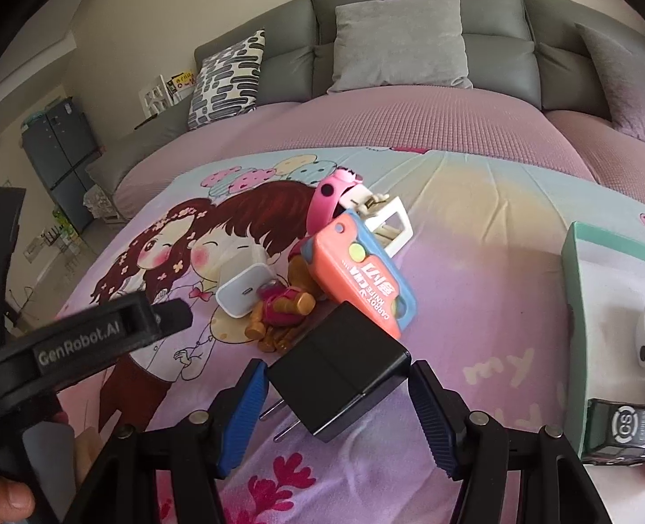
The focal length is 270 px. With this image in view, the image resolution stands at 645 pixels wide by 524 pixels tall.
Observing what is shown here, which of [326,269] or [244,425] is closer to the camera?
[244,425]

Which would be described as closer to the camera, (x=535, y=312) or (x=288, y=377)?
(x=288, y=377)

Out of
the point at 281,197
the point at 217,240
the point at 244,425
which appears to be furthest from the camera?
the point at 281,197

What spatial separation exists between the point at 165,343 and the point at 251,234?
0.404 ft

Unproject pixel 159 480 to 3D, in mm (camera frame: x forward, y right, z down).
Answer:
(107, -107, 132)

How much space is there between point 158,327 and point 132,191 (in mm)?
1049

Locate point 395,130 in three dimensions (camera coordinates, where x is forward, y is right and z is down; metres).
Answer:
(0.382, 0.109, -0.208)

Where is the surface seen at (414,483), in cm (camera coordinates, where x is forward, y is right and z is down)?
(8.8, 4.1, 9.9)

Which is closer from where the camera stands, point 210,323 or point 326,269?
point 326,269

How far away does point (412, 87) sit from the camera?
1.860ft

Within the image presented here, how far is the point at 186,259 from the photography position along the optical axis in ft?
0.839

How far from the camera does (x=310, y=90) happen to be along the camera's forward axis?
89.4 cm

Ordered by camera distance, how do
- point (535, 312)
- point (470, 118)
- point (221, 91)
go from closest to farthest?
point (535, 312)
point (470, 118)
point (221, 91)

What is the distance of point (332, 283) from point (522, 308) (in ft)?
0.382

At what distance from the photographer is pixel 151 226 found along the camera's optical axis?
1.109ft

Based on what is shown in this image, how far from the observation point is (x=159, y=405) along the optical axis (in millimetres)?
149

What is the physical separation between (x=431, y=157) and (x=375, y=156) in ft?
0.218

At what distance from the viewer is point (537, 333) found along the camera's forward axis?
0.385ft

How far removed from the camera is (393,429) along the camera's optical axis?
0.363 ft

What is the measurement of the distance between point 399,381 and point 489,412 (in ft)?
0.178

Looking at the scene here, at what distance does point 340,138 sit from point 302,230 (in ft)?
0.807

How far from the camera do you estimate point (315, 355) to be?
0.108m

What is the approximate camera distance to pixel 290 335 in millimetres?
160
